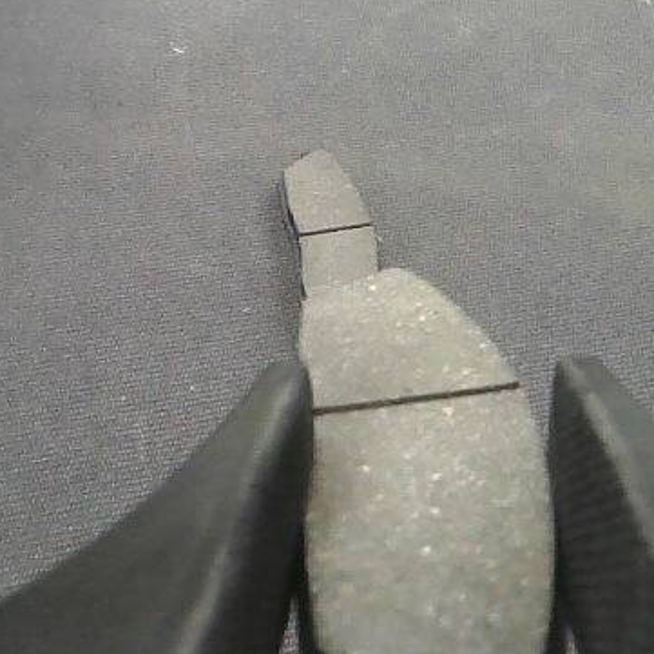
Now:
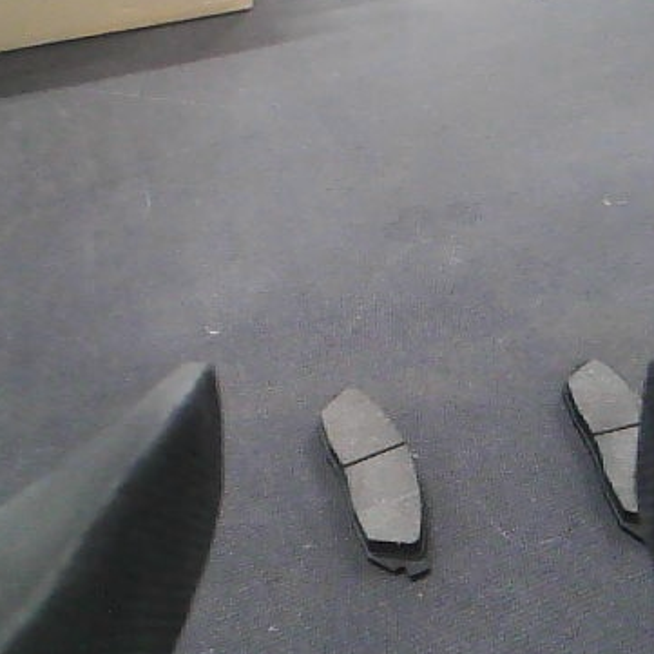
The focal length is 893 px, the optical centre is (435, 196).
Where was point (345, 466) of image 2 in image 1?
[301, 235]
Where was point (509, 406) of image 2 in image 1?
[491, 207]
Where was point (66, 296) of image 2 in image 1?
out of view
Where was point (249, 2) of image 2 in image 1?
out of view
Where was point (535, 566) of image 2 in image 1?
hidden
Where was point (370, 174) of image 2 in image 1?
out of view
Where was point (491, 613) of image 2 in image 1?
hidden
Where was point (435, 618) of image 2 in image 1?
hidden
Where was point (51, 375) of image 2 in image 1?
out of view
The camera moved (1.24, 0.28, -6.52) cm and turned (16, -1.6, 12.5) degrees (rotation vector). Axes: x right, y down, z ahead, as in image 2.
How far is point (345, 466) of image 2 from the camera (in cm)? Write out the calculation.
Same point in image 1: (301, 235)
Lens distortion: small
With the camera's turn undone = (301, 235) rotated by (-16, 1.6, -12.5) degrees = (360, 520)
Parallax in y = 520 - 466 = 54 px
Pixels from centre = 520 - 196 = 324 px
Depth = (focal length · move down - pixels from centre · move ahead) / parallax = (893 · 0.28 - 324 · (-6.52)) / 54 = (250.04 - (-2112.48)) / 54 = 2362.52 / 54 = 43.8 cm
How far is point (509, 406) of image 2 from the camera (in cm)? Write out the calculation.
Same point in image 1: (491, 207)
Lens distortion: small
With the camera's turn undone = (491, 207) rotated by (-16, 1.6, -12.5) degrees = (548, 446)
Parallax in y = 446 - 406 = 40 px
Pixels from centre = 446 - 196 = 250 px
Depth = (focal length · move down - pixels from centre · move ahead) / parallax = (893 · 0.28 - 250 · (-6.52)) / 40 = (250.04 - (-1630)) / 40 = 1880.04 / 40 = 47.0 cm
